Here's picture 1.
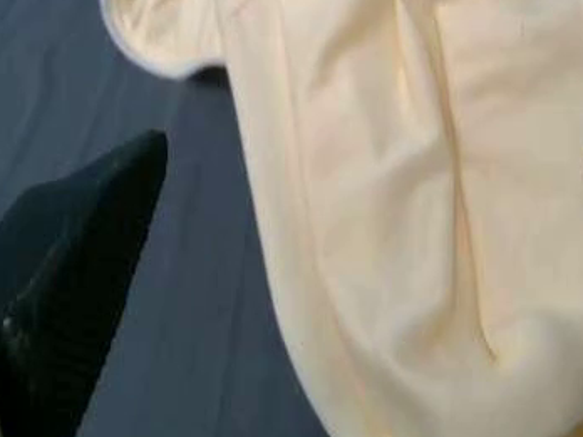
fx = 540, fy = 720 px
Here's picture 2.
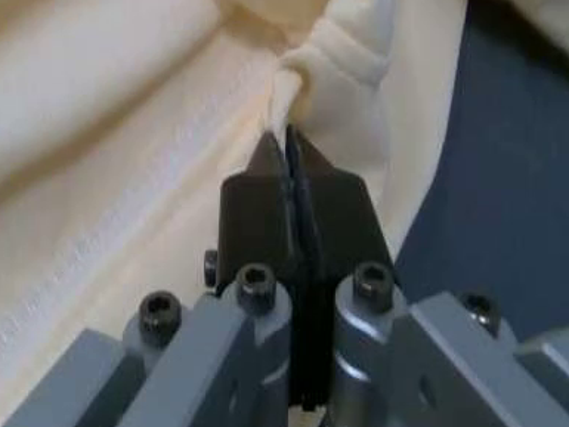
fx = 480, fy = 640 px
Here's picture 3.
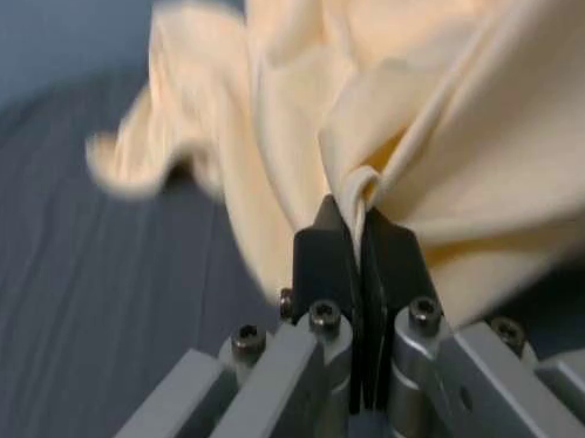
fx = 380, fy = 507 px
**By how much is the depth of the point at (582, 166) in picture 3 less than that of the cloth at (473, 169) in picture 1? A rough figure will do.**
12 cm

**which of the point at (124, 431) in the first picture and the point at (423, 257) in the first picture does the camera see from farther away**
the point at (124, 431) in the first picture

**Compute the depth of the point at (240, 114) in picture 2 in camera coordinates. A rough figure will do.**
15 cm

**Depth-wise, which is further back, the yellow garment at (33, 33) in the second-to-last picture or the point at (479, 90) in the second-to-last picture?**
the point at (479, 90) in the second-to-last picture

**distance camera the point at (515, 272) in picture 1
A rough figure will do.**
22 cm

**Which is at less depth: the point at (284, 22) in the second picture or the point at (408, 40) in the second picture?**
the point at (284, 22) in the second picture

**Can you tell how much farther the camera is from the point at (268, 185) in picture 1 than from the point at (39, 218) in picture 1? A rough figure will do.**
18 cm

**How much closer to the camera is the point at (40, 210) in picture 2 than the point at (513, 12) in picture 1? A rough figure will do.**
12 cm

